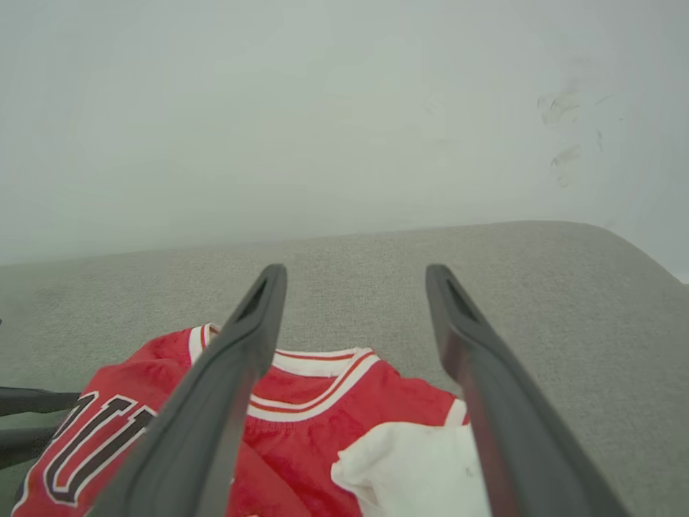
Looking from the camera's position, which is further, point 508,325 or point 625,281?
point 625,281

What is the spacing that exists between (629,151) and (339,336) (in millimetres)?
598

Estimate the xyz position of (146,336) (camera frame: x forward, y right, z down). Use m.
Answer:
(0.330, -0.186, 0.073)

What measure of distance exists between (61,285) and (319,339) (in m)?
0.359

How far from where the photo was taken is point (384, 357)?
0.917ft

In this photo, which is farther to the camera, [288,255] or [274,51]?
[274,51]

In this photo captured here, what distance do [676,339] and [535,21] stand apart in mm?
443

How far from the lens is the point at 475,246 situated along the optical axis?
409 millimetres

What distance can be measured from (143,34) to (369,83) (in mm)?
333

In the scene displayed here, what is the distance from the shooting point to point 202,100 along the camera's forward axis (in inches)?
21.25

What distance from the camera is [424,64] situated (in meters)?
0.503

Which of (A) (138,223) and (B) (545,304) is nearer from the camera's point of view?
(B) (545,304)

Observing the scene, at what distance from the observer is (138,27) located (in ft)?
1.598

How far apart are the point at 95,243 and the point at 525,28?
0.831 meters

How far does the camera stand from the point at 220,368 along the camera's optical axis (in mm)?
72

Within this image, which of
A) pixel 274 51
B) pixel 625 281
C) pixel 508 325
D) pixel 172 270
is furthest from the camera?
pixel 274 51

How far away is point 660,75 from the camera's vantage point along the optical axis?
0.494 metres

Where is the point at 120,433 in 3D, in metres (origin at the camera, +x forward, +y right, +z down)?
(0.176, -0.114, 0.089)

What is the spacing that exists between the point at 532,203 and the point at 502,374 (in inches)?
25.02

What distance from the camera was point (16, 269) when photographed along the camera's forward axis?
1.645 ft

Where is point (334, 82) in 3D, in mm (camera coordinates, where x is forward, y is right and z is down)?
(521, -15, -264)

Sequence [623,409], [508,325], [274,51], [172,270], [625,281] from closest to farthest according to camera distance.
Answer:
[623,409]
[508,325]
[625,281]
[172,270]
[274,51]

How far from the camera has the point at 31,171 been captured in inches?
24.02
